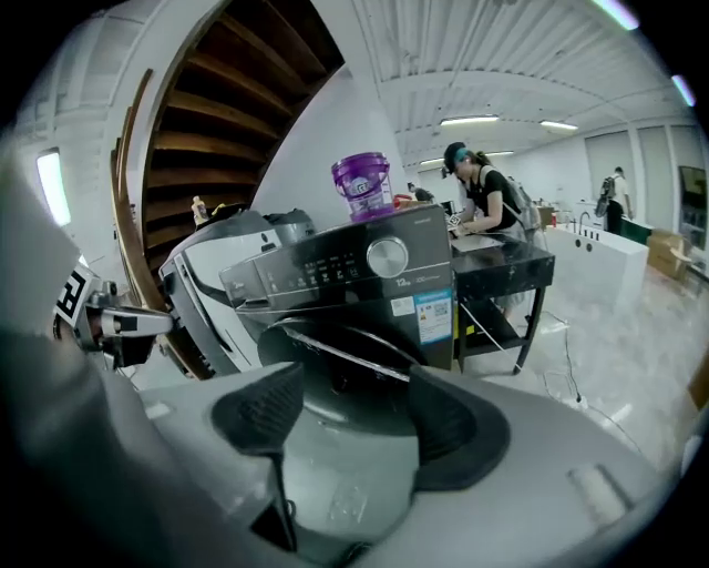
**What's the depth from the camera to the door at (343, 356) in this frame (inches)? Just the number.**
11.9

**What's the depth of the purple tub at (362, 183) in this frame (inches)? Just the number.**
15.4

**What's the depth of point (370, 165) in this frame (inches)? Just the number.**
14.8

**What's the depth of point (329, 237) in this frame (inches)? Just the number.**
10.7

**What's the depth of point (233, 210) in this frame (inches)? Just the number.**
27.1

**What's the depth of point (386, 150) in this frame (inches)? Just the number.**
60.1

